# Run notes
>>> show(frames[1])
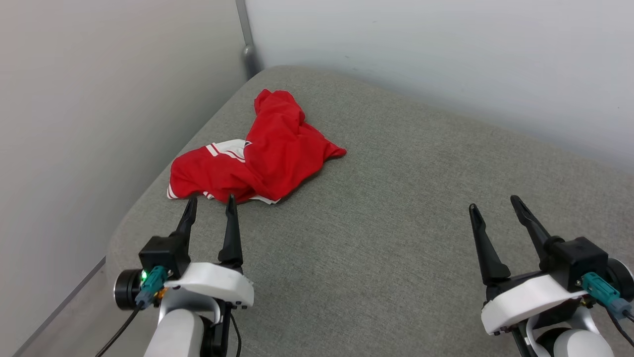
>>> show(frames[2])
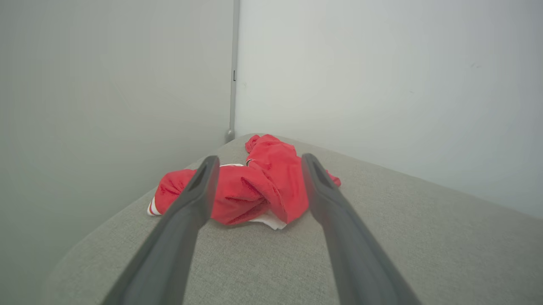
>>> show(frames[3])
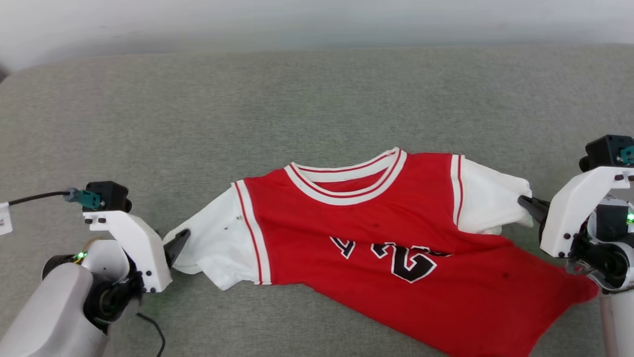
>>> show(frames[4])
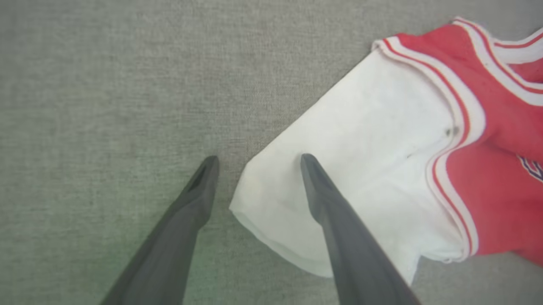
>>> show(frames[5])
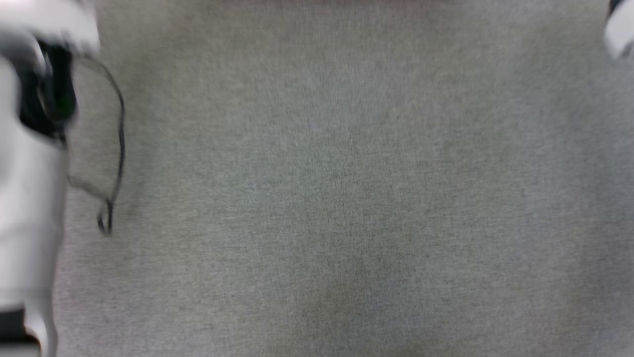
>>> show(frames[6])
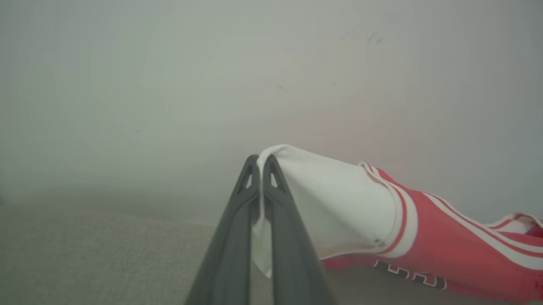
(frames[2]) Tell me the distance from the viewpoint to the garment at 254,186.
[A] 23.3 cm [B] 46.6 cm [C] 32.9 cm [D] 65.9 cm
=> [A]
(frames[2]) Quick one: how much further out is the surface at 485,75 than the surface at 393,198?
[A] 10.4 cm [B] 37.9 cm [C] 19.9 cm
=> [A]
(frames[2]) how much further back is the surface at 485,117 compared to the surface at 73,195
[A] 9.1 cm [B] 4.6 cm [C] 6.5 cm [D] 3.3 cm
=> [A]
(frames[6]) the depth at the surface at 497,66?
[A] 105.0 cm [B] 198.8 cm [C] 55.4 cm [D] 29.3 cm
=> [D]
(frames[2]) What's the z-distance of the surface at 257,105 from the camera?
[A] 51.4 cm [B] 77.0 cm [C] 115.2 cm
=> [B]
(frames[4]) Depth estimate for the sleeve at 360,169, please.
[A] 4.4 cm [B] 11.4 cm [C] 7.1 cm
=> [B]
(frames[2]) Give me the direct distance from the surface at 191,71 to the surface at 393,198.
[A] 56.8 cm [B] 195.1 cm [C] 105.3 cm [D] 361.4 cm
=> [A]
